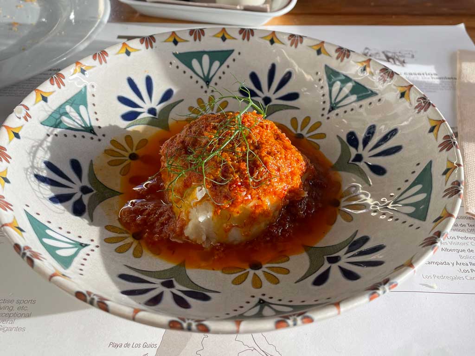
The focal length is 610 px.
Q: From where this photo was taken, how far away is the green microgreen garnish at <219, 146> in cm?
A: 29.8 centimetres from the camera.
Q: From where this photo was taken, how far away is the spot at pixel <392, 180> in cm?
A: 31.2 centimetres from the camera.
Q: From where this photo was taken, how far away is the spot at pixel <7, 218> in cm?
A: 25.9 centimetres from the camera.
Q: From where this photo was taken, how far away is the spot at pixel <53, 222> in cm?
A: 28.5 centimetres from the camera.
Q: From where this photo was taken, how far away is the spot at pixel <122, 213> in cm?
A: 31.6 centimetres from the camera.
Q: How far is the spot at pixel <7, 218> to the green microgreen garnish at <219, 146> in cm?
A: Close to 10.3 centimetres.
